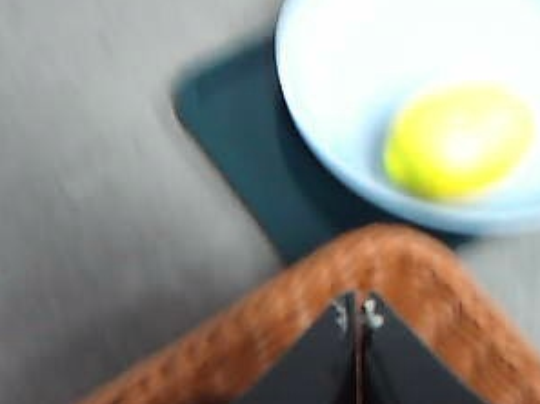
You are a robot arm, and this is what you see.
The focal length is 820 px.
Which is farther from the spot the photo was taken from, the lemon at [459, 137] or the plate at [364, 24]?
the plate
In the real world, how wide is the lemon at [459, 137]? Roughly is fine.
0.07 m
